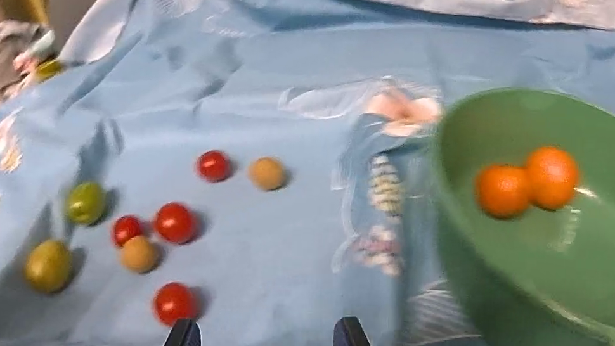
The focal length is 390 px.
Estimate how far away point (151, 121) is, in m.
0.382
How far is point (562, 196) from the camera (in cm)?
22.2
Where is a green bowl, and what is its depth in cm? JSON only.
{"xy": [590, 322], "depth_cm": 10.9}
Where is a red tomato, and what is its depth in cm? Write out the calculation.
Pixel: (171, 302)
Endpoints: (153, 309), (193, 297)
Size in pixels = sqrt((193 - 153)^2 + (309 - 297)^2) = 42 px
Actual size: about 2.6 cm
Depth = focal length * actual size / size in pixels = 390 * 2.6 / 42 = 24.1 cm
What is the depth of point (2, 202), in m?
0.367
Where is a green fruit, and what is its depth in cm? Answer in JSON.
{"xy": [48, 265], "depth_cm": 26.1}
